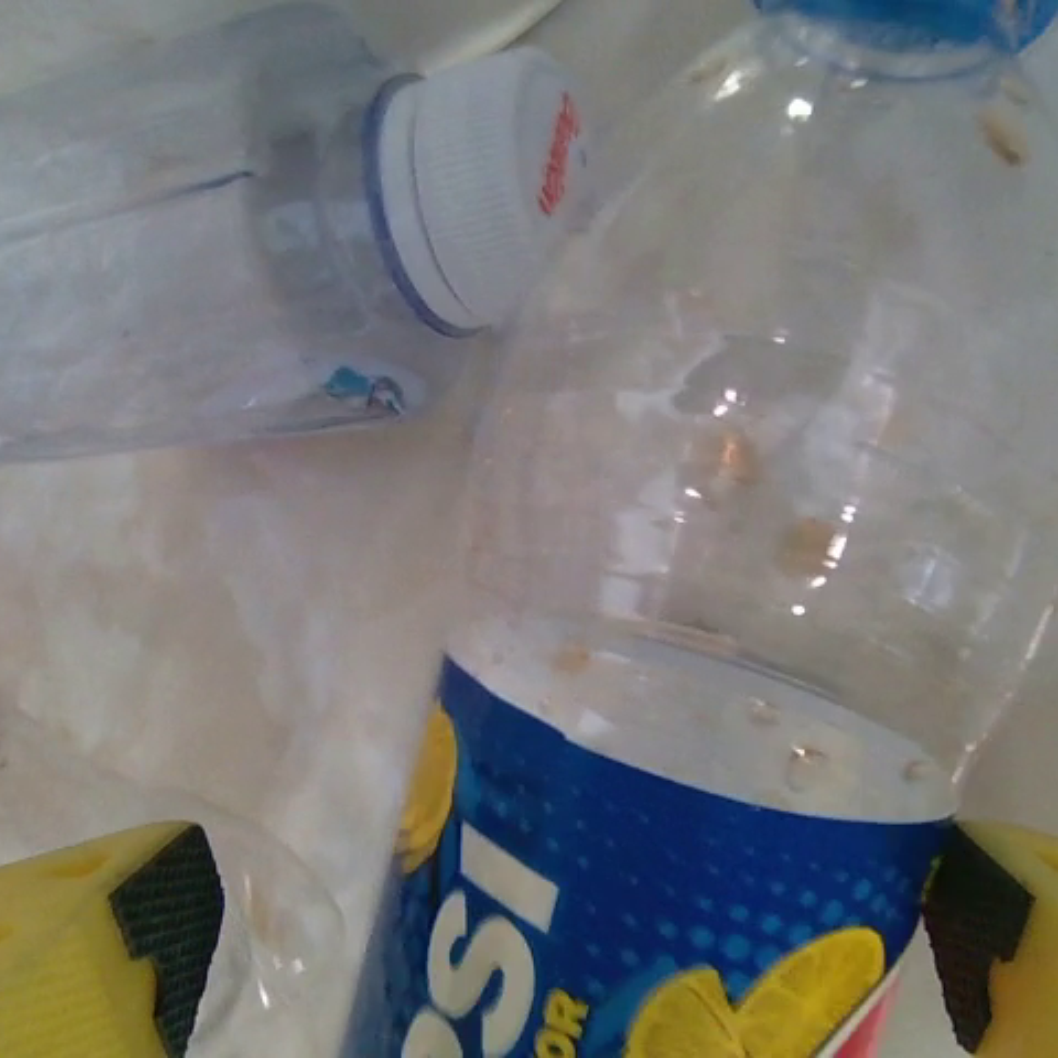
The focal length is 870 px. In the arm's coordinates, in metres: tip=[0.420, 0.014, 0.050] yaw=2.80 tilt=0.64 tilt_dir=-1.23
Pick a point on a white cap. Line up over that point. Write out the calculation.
White cap: at (483, 142)
Spot straight below the gripper: (575, 865)
Gap right in the image ≈ -0.014 m
Gap up in the image ≈ 0.084 m
Image right, in the arm's axes = (cos(yaw), sin(yaw)) = (cos(2.80), sin(2.80)) = (-0.942, 0.335)
Image up, in the arm's axes = (-sin(yaw), cos(yaw)) = (-0.335, -0.942)
Move = gap right · image right + gap up · image up = -0.014 · (-0.942, 0.335) + 0.084 · (-0.335, -0.942) = (-0.015, -0.084) m
New position = tip + move = (0.420, 0.014) + (-0.015, -0.084) = (0.405, -0.070) m
Length of the move = √((-0.015)² + (-0.084)²) = 0.085 m
Lined up before the move (within 0.02 m)? 0.085 ≥ 0.02, so no
